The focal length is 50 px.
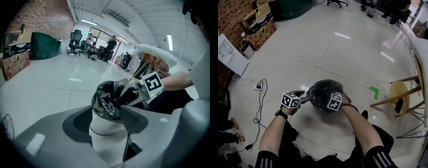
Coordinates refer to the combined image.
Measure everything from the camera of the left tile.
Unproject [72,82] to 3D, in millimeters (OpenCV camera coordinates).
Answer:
(-428, 4, 572)

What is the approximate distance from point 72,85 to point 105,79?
0.633m

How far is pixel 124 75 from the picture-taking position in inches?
80.68

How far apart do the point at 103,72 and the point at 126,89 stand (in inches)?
44.73

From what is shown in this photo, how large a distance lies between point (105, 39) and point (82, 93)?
5.438 m

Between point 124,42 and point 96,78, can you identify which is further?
point 124,42

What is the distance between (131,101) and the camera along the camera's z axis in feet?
0.706

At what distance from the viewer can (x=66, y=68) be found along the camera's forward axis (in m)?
0.783

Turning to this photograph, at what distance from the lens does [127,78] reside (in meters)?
1.873

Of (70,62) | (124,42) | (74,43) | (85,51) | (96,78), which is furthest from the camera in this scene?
(124,42)

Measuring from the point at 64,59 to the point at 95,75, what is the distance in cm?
116.0

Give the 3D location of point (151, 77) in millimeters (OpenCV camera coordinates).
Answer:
(174, -19, 149)

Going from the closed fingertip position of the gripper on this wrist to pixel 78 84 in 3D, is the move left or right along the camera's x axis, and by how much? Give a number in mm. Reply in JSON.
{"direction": "left", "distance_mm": 357}

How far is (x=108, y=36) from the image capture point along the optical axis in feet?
12.379

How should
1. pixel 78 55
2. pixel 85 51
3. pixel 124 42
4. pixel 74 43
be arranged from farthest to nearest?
pixel 124 42, pixel 85 51, pixel 78 55, pixel 74 43

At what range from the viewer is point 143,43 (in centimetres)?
285.9

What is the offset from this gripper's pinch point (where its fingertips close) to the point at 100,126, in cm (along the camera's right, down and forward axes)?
(-4.4, 27.8, 19.0)

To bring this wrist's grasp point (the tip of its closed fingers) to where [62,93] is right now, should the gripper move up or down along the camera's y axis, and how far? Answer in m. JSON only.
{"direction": "down", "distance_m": 0.054}

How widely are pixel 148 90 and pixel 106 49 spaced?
3.075 metres

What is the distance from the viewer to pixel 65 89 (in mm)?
437

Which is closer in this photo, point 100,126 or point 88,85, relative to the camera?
point 100,126

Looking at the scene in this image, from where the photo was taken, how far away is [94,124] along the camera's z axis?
29.7 centimetres

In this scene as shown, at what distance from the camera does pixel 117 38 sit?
409.7 centimetres

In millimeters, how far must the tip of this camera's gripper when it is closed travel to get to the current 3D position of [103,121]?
349

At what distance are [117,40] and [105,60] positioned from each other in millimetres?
3453

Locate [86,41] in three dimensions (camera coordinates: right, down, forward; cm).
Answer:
(-145.0, -306.2, 289.3)
